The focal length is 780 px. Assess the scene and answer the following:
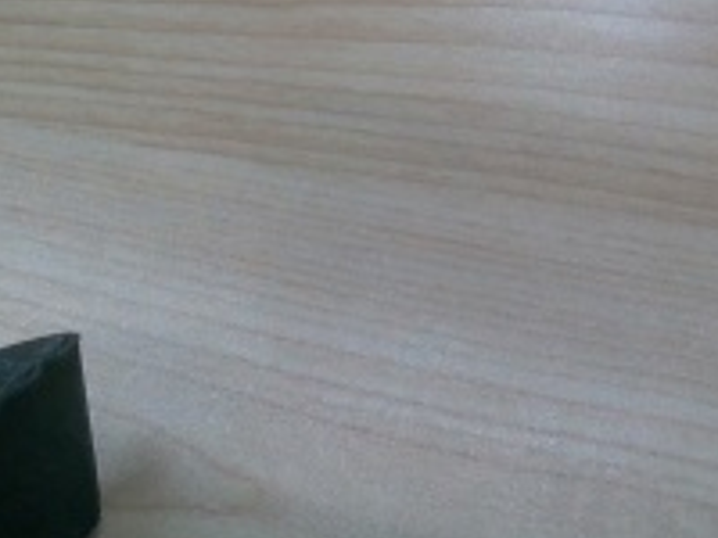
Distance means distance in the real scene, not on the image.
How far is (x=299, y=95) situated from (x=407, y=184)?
25 millimetres

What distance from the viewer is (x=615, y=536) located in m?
0.091

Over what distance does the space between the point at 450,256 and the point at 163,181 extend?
46mm

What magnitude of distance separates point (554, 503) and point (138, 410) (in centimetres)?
5.5

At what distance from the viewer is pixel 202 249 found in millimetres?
116

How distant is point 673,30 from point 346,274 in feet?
0.236

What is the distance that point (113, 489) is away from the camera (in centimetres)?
9.9

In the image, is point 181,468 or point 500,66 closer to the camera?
point 181,468

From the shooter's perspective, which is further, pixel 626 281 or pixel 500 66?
pixel 500 66

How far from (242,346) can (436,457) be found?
0.100 ft

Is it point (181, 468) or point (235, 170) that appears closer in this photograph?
point (181, 468)

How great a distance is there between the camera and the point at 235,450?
0.100m

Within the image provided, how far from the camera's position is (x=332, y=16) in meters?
0.138

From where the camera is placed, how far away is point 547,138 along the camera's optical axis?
4.80 inches

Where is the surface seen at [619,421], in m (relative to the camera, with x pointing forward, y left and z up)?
(0.098, -0.034, -0.020)

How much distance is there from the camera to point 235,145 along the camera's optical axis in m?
0.125

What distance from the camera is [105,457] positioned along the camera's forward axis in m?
0.101

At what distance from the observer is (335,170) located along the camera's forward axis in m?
0.121

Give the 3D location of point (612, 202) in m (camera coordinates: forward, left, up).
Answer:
(0.115, -0.038, 0.010)

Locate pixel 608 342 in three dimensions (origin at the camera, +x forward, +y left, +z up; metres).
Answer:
(0.104, -0.034, -0.010)
